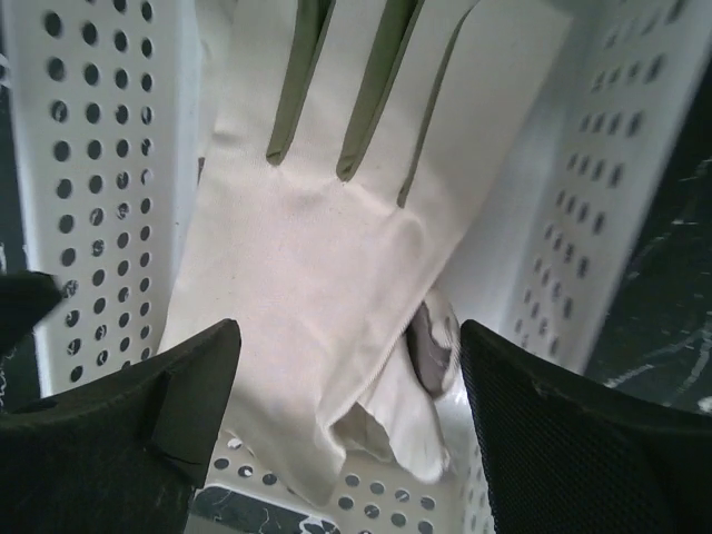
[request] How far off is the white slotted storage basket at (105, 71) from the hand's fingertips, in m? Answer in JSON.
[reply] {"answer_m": 0.149}
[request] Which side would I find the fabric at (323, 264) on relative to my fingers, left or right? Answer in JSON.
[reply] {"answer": "left"}
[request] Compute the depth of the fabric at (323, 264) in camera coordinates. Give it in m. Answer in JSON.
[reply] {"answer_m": 0.213}
